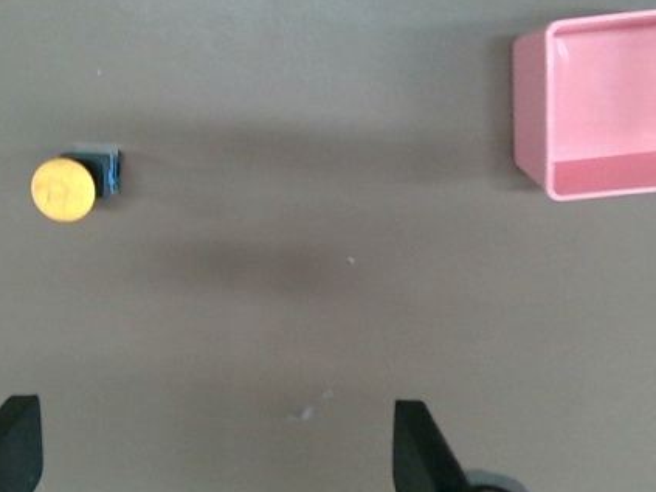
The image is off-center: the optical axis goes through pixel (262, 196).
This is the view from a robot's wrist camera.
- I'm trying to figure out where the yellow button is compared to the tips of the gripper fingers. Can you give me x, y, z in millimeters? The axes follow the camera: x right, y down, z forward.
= (-110, -64, 201)
